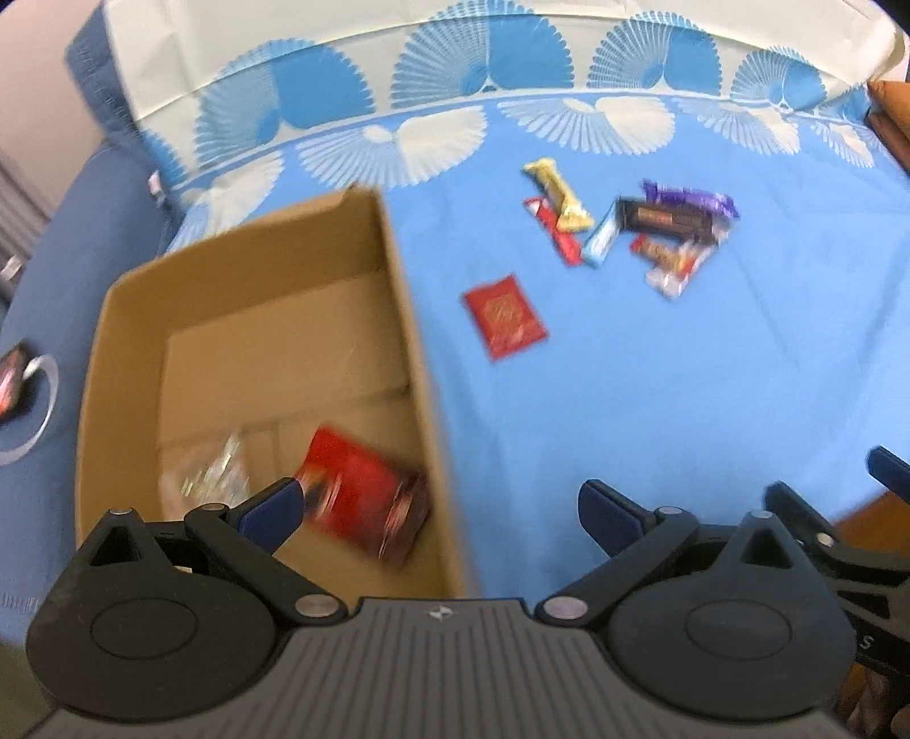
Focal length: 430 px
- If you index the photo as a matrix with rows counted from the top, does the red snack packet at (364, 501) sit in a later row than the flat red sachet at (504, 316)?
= yes
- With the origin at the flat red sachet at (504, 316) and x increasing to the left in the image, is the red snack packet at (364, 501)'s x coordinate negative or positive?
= positive
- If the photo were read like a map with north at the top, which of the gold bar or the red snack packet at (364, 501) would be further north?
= the gold bar
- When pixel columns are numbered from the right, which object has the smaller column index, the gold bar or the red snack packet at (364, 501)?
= the gold bar
